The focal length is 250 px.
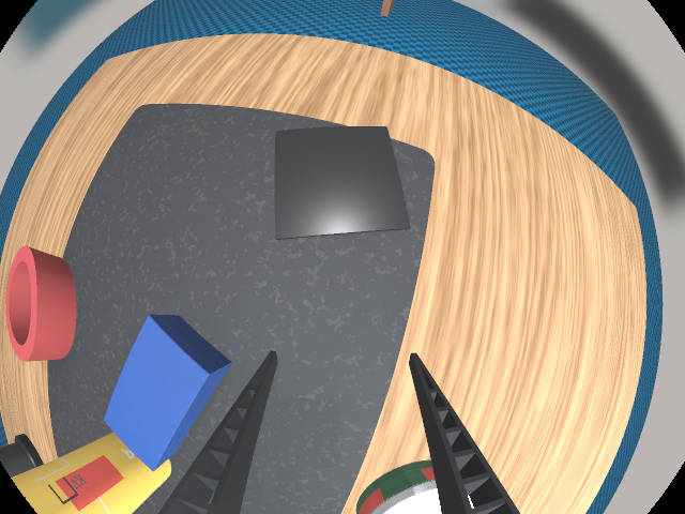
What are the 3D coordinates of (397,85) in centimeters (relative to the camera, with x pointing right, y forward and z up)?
(5.5, 20.2, 17.1)

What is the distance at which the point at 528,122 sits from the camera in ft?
0.71

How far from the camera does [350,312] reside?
5.96 inches

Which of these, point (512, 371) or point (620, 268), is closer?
point (512, 371)

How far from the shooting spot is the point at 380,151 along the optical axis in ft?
0.58

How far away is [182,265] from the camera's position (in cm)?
14.8

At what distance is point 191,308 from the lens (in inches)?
5.60

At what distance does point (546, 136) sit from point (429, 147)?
20.1 centimetres

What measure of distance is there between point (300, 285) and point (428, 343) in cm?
9.2

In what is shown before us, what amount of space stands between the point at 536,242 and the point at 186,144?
321 millimetres

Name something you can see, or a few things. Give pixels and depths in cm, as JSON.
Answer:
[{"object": "block", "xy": [163, 388], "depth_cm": 9.8}, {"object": "can", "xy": [402, 492], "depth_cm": 9.8}, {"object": "tile", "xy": [336, 182], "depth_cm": 16.7}]

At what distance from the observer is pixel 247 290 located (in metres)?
0.15

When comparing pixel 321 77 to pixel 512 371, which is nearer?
pixel 512 371

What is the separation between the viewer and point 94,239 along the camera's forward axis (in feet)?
0.47

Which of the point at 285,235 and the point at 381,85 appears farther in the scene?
the point at 381,85

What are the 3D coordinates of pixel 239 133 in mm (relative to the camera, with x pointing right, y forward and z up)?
(-85, 174, 101)

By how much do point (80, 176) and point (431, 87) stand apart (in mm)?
400

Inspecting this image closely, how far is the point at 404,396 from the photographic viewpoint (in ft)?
0.47
